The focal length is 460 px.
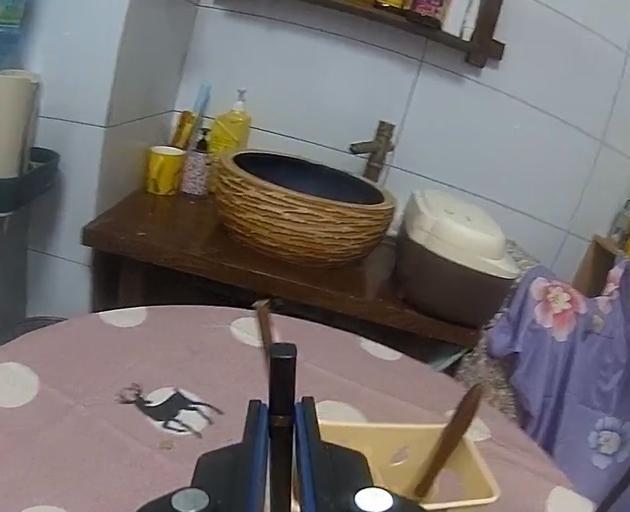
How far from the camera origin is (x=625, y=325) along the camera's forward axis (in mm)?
997

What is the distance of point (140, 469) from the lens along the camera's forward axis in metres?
0.365

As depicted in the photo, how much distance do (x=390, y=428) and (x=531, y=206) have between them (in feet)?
3.779

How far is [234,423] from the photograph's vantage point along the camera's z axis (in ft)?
1.516

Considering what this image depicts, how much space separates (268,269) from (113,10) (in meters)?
0.577

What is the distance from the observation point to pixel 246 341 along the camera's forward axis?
61.1 centimetres

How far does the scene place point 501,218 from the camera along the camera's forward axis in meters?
1.267

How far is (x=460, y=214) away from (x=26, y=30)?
937 mm

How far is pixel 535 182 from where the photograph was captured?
122.1 centimetres

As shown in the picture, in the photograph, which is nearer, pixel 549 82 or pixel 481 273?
pixel 481 273

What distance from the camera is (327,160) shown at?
121.9 cm

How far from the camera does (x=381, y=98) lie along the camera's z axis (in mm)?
1157

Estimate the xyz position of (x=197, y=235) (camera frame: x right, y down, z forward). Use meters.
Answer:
(-0.234, -0.043, 0.903)

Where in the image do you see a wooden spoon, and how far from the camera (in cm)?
(446, 444), 29.8 cm

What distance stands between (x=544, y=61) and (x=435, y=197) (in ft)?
1.988

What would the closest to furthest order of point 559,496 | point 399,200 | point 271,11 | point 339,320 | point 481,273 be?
point 559,496 → point 481,273 → point 339,320 → point 271,11 → point 399,200

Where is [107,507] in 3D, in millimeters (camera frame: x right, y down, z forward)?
(-172, 209, 315)

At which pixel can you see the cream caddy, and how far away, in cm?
(461, 477), 29.0 cm

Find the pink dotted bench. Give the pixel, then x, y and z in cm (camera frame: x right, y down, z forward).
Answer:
(40, 451), at (-25.1, 17.6, 34.0)

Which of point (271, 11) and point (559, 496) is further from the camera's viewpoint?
point (271, 11)
